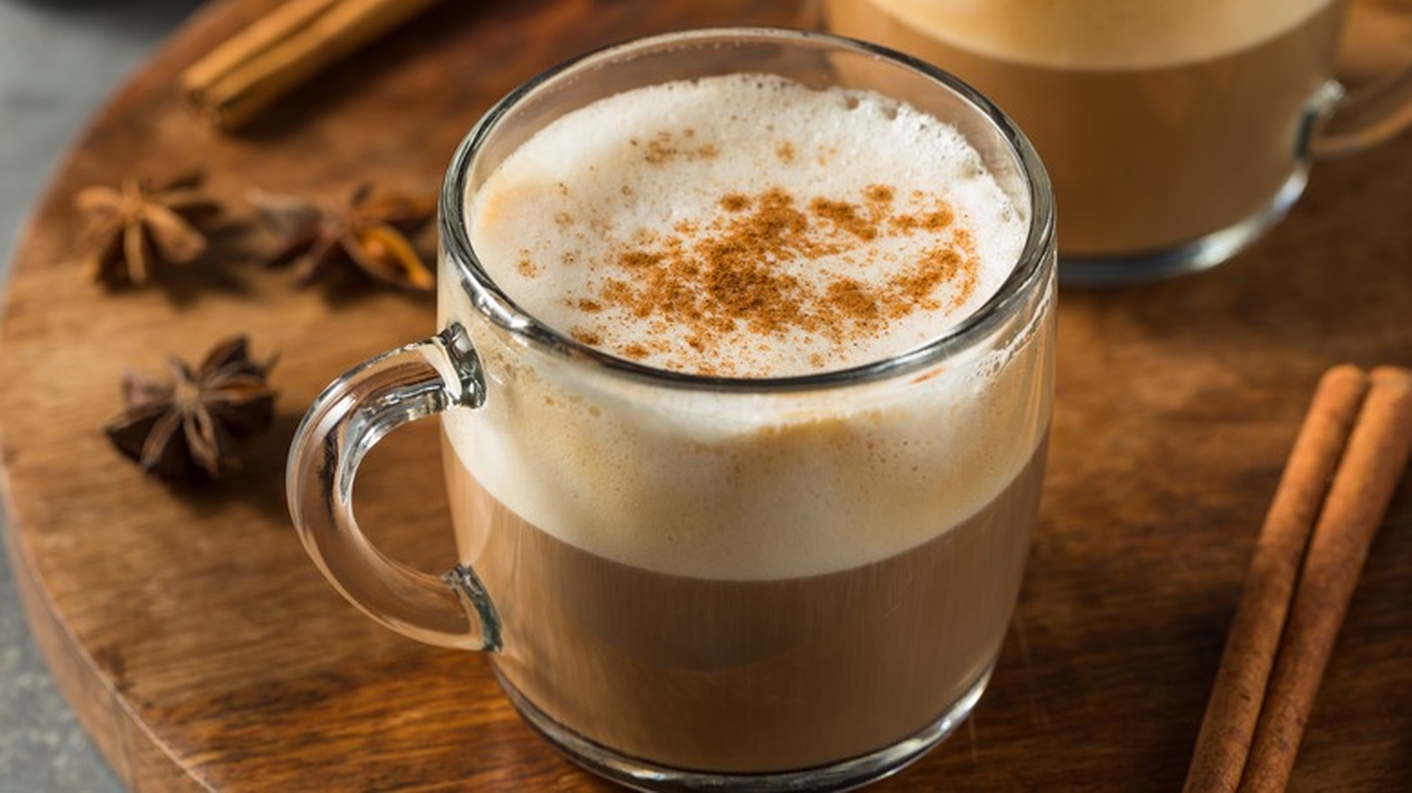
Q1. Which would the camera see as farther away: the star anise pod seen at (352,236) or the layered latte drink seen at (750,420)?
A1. star anise pod

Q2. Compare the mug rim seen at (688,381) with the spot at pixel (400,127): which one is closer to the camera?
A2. mug rim seen at (688,381)

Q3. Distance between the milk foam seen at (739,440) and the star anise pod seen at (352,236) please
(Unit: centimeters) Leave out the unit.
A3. 16.7

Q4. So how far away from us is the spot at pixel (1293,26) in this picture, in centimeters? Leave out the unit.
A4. 46.3

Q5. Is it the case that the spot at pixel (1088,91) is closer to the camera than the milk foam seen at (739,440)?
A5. No.

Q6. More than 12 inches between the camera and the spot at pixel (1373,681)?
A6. Yes.

